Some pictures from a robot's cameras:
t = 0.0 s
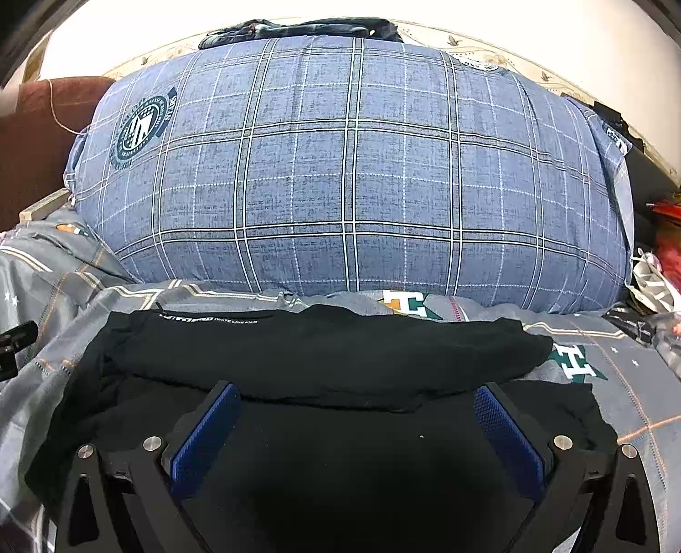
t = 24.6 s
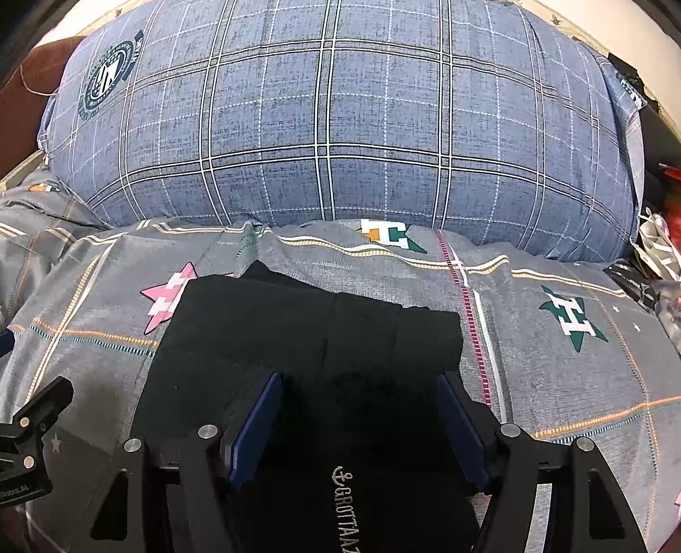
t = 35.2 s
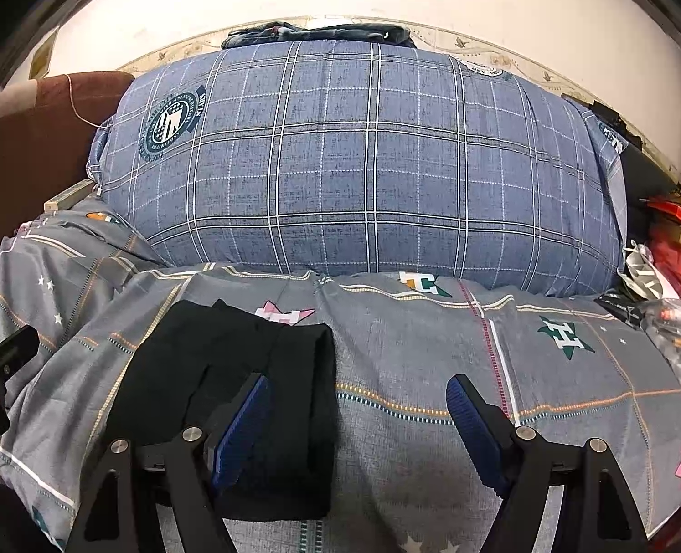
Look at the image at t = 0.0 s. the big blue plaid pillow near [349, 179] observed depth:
37.5 centimeters
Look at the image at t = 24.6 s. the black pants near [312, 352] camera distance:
13.5 centimeters
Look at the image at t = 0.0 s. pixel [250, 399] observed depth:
18.6 centimeters
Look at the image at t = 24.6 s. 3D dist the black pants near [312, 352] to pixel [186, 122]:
35.9 centimeters
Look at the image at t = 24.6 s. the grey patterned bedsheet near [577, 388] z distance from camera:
15.8 centimeters
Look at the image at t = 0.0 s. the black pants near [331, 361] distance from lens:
21.9 centimeters
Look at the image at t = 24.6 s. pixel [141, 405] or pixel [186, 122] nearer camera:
pixel [141, 405]
